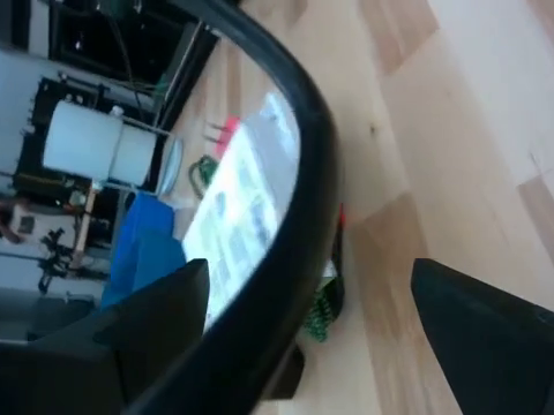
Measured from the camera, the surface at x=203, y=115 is 56 cm away.
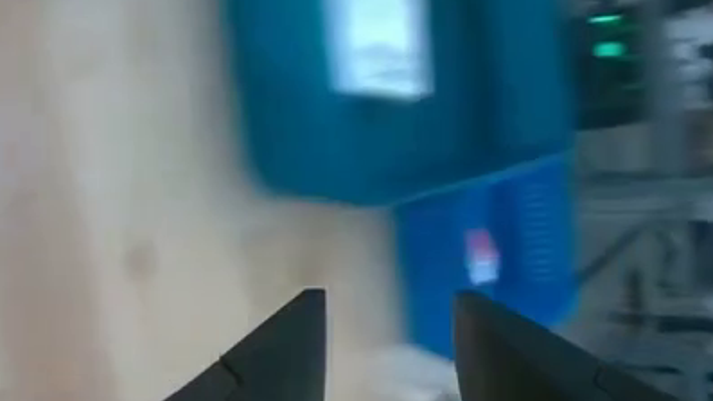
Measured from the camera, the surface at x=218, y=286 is 25 cm away.
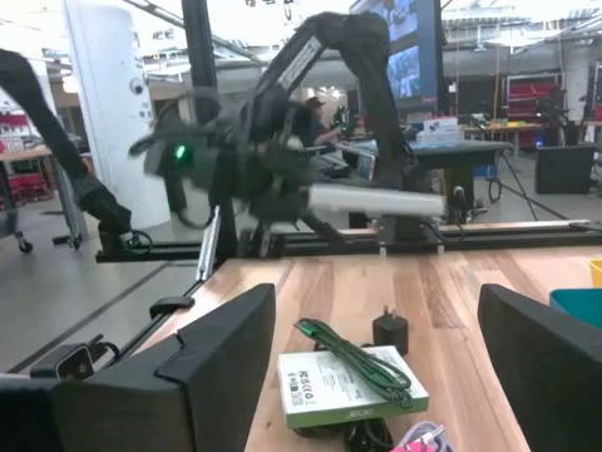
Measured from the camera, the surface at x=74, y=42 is 309 cm away.
